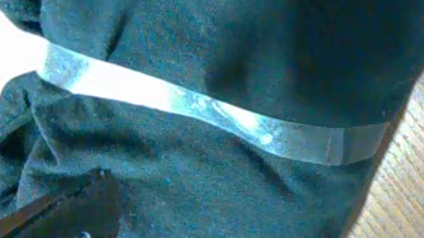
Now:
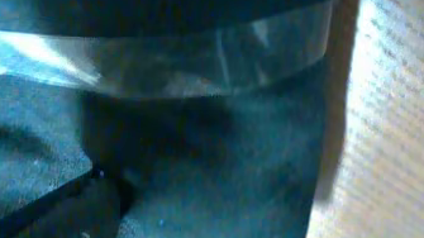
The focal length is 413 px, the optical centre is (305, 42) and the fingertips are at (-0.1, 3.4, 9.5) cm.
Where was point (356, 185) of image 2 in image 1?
out of view
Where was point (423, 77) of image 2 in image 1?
out of view
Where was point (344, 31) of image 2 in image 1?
[387, 140]
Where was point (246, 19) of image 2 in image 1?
[350, 124]
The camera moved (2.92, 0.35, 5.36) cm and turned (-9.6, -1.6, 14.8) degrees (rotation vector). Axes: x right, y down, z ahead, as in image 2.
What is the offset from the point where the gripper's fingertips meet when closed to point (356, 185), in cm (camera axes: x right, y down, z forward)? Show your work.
Match in image 1: out of view, so can't triangulate
Depth ≈ 12.9 cm
Right of the camera = (x - centre x) * depth / focal length = (356 - 305) * 12.9 / 413 = 1.6 cm
Down from the camera = (y - centre y) * depth / focal length = (185 - 42) * 12.9 / 413 = 4.5 cm
From the fingertips = (right, down, depth) - fingertips = (1.6, 4.5, 12.9) - (-0.1, 3.4, 9.5) = (1.7, 1.1, 3.4) cm
Between the fingers? no
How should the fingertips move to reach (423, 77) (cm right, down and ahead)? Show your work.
Match in image 1: out of view, so can't triangulate
Depth ≈ 10.6 cm
Right of the camera = (x - centre x) * depth / focal length = (423 - 305) * 10.6 / 413 = 3.0 cm
Down from the camera = (y - centre y) * depth / focal length = (77 - 42) * 10.6 / 413 = 0.9 cm
From the fingertips = (right, down, depth) - fingertips = (3.0, 0.9, 10.6) - (-0.1, 3.4, 9.5) = (3.1, -2.5, 1.1) cm
Between the fingers? no
